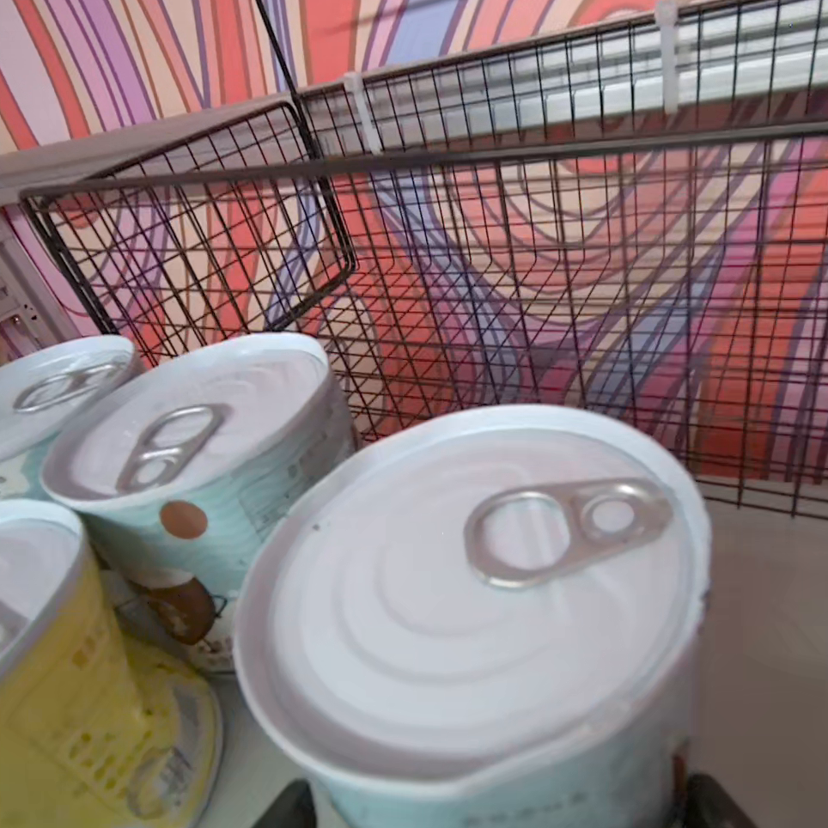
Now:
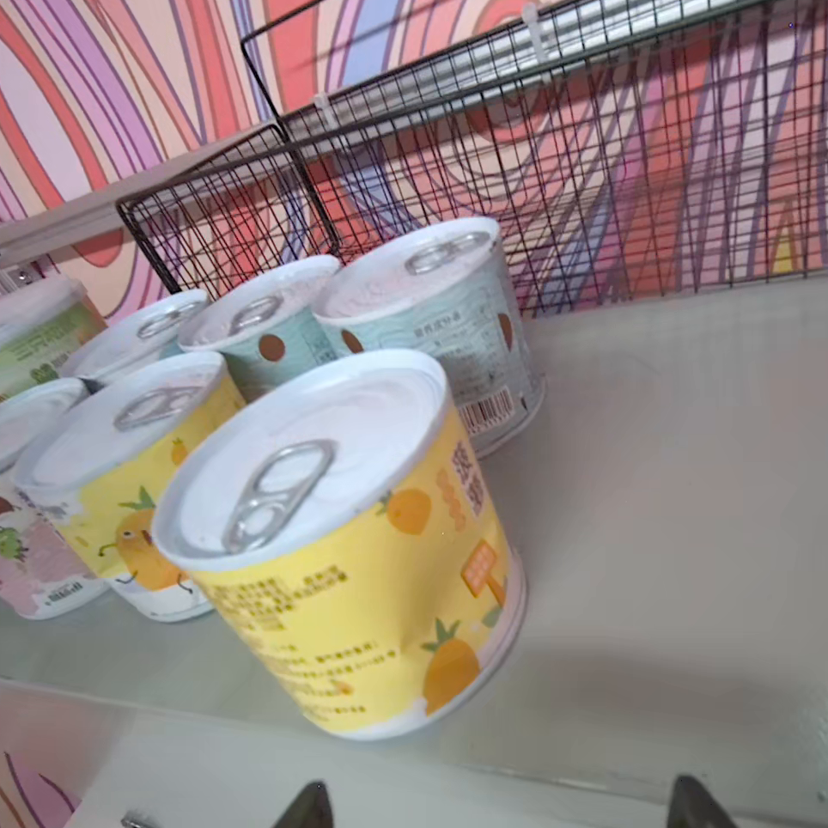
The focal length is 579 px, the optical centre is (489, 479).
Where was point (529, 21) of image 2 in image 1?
[663, 23]
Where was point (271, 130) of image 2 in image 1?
[284, 109]
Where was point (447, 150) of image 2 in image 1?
[509, 172]
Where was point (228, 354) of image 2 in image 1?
[103, 523]
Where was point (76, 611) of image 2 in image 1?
out of view
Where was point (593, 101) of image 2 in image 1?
[723, 141]
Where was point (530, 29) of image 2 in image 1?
[662, 34]
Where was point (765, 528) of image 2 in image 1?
out of view
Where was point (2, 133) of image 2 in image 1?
out of view
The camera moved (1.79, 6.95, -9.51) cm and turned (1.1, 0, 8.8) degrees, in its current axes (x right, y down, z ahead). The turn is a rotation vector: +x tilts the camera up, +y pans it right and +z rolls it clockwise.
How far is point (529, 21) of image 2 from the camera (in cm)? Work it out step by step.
Match in image 1: (663, 23)
Lens distortion: small, but non-square pixels can throw off triangulation
Estimated depth ≈ 30.9 cm
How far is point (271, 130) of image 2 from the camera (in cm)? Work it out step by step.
Match in image 1: (284, 109)
Lens distortion: small, but non-square pixels can throw off triangulation
Estimated depth ≈ 39.4 cm
